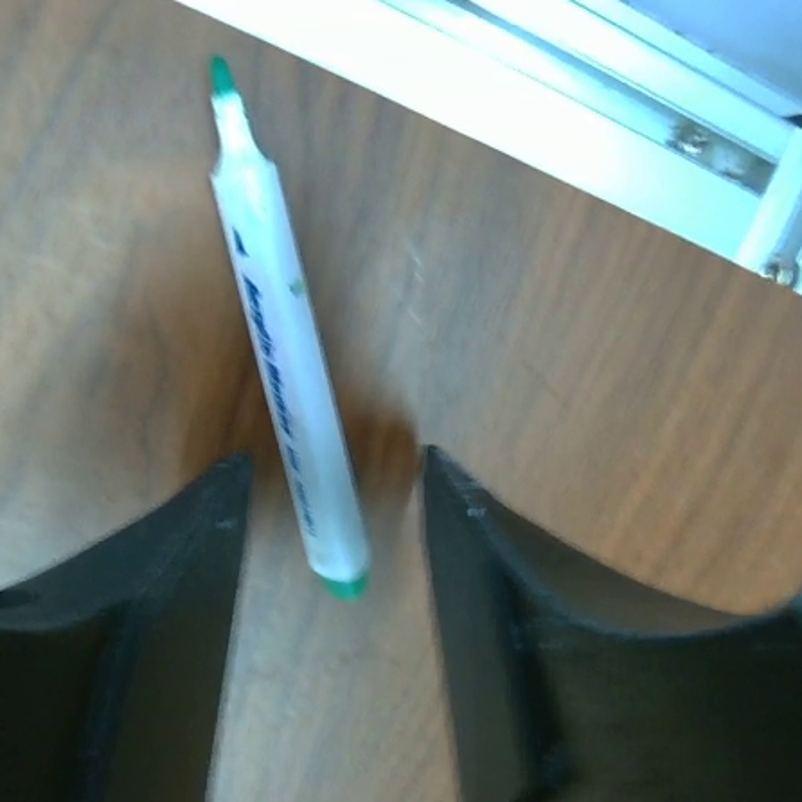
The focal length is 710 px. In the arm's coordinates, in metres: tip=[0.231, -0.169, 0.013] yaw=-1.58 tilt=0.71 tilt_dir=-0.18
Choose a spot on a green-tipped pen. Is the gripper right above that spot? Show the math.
Green-tipped pen: at (283, 335)
Where the gripper would land: (329, 466)
Error right in the picture ≈ -0.009 m
Error up in the picture ≈ 0.028 m
Picture right, in the arm's axes = (cos(yaw), sin(yaw)) = (cos(-1.58), sin(-1.58)) = (-0.009, -1.000)
Picture up, in the arm's axes = (-sin(yaw), cos(yaw)) = (1.000, -0.009)
Move = error right × picture right + error up × picture up = -0.009 × (-0.009, -1.000) + 0.028 × (1.000, -0.009) = (0.028, 0.009) m
Goal = tip + move = (0.231, -0.169) + (0.028, 0.009) = (0.259, -0.160) m
Distance to move = √(0.028² + 0.009²) = 0.029 m
Lined up (within 0.02 m)? 0.029 ≥ 0.02, so no
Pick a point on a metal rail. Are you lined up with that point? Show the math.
Metal rail: at (520, 47)
Where the gripper would land: (329, 466)
Error right in the picture ≈ 0.046 m
Error up in the picture ≈ 0.089 m
Picture right, in the arm's axes = (cos(yaw), sin(yaw)) = (cos(-1.58), sin(-1.58)) = (-0.009, -1.000)
Picture up, in the arm's axes = (-sin(yaw), cos(yaw)) = (1.000, -0.009)
Move = error right × picture right + error up × picture up = 0.046 × (-0.009, -1.000) + 0.089 × (1.000, -0.009) = (0.089, -0.047) m
Goal = tip + move = (0.231, -0.169) + (0.089, -0.047) = (0.320, -0.216) m
Distance to move = √(0.089² + (-0.047)²) = 0.101 m
Lined up (within 0.02 m)? 0.101 ≥ 0.02, so no
